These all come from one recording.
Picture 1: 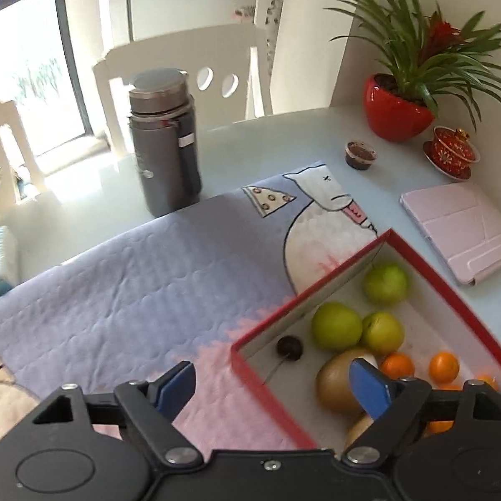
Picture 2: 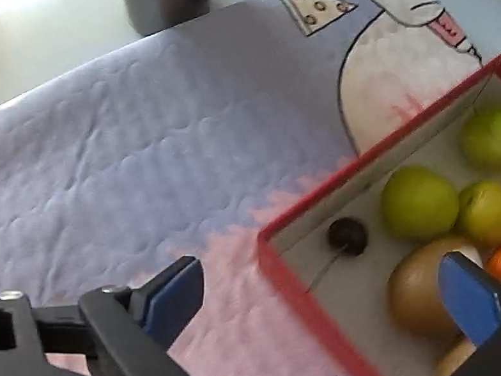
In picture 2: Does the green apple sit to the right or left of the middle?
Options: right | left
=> right
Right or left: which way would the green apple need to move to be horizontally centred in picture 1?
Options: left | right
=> left
